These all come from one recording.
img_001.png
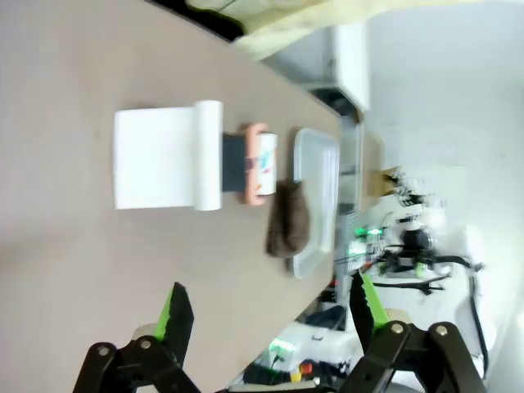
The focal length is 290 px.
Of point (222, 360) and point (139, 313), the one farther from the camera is point (222, 360).
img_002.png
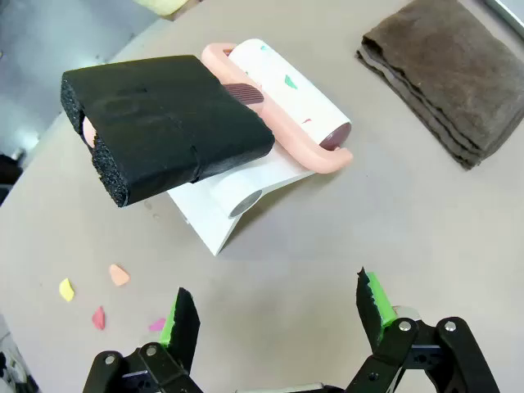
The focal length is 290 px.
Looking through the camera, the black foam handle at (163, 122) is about 0.121 meters away.
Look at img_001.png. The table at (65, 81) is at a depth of 0.215 meters.
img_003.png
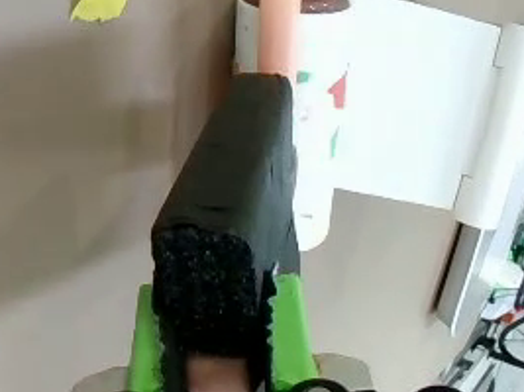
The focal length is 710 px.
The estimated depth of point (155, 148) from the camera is 0.251 meters.
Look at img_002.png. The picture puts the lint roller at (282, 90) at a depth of 0.183 meters.
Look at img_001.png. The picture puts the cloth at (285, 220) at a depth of 0.610 meters.
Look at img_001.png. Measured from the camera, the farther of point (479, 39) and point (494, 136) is point (494, 136).
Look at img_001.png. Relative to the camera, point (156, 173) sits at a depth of 0.288 meters.
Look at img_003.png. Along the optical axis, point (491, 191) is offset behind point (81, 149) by 0.140 meters.
